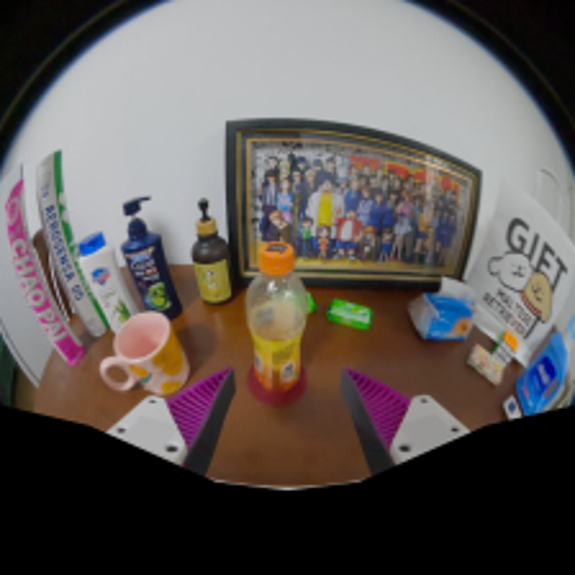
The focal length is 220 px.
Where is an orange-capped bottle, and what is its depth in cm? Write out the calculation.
Pixel: (275, 301)
Edge pixels: (250, 323), (304, 323)
Size in the image = 304 - 250 = 54 px
Actual size ≈ 5.3 cm
Depth = focal length · actual size / size in the image = 220 · 5.3 / 54 = 21.6 cm
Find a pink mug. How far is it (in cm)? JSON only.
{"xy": [147, 345], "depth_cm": 31.0}
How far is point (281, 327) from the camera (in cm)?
21.1
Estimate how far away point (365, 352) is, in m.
0.364
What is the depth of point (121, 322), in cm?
34.9
